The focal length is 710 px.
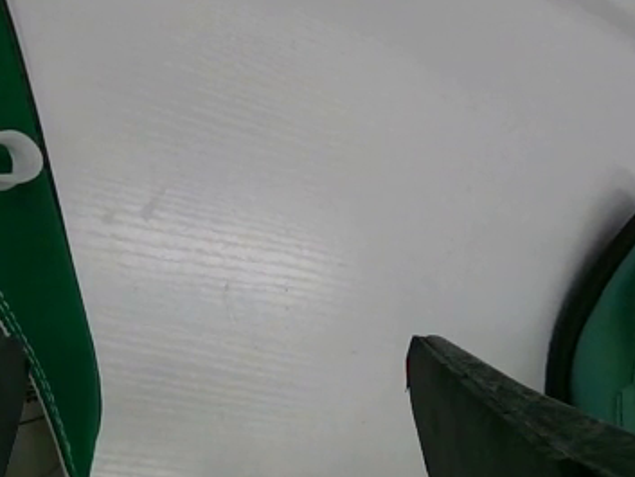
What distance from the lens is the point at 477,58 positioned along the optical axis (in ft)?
1.32

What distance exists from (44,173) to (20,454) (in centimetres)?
9.6

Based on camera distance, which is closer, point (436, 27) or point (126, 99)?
point (126, 99)

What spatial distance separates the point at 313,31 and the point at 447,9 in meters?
0.09

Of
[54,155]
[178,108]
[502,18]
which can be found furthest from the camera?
[502,18]

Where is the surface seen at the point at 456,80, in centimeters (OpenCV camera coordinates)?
(7.3, -8.5, 39.3)

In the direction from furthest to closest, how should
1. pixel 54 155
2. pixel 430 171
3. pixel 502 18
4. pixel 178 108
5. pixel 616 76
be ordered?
pixel 616 76 → pixel 502 18 → pixel 430 171 → pixel 178 108 → pixel 54 155

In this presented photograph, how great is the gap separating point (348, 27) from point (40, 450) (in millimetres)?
242

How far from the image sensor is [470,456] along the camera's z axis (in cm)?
11.4

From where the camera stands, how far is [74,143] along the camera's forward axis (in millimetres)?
273

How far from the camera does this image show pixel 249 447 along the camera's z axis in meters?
0.31

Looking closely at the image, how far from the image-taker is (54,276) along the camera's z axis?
23.4cm

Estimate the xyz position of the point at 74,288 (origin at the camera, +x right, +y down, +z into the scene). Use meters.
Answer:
(-0.087, 0.018, 0.243)

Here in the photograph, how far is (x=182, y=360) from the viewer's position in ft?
0.97

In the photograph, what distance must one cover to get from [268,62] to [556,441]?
10.40 inches

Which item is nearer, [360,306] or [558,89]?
[360,306]

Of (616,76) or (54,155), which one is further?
(616,76)

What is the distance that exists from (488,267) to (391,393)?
9.4cm

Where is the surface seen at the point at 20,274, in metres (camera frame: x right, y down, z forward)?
(-0.096, 0.012, 0.219)

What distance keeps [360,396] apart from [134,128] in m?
0.17

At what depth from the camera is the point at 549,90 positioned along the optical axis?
1.429 ft

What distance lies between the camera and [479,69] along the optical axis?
0.40 meters

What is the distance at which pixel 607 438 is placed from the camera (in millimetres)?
92
